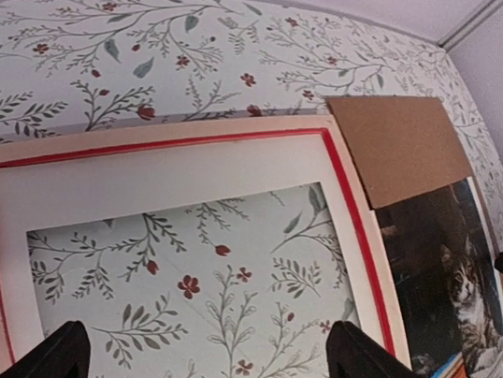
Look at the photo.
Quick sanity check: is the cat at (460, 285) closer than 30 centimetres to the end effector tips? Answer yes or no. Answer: no
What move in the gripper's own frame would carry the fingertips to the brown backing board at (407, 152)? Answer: right 25.8 centimetres, down 3.3 centimetres, forward 27.9 centimetres
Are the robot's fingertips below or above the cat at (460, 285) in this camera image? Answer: below
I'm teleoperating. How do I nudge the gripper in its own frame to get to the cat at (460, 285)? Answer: right 33.3 centimetres, down 17.3 centimetres, forward 16.3 centimetres
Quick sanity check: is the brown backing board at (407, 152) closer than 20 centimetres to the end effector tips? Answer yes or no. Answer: no
